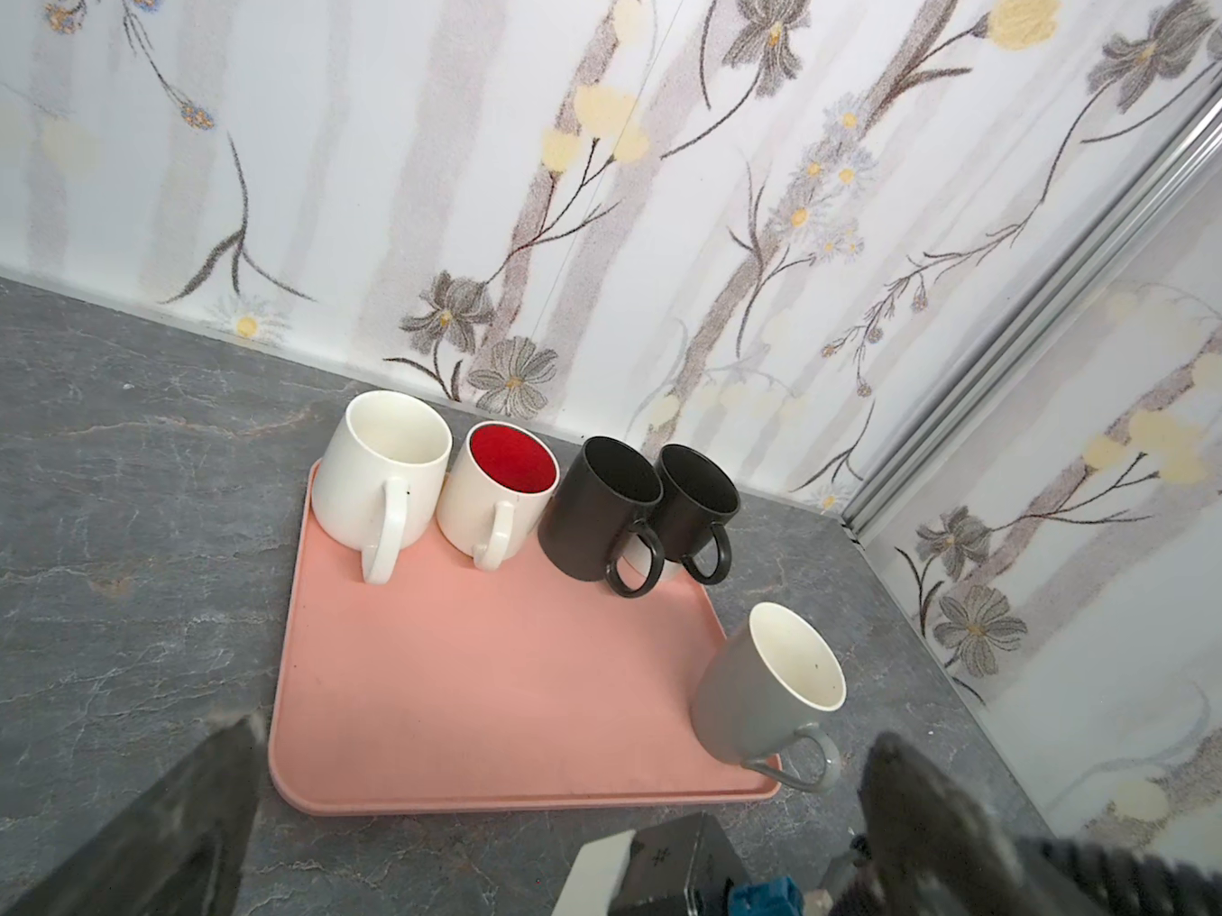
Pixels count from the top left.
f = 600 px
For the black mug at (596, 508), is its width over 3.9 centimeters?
Yep
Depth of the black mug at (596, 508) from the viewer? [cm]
51
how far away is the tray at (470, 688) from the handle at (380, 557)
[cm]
11
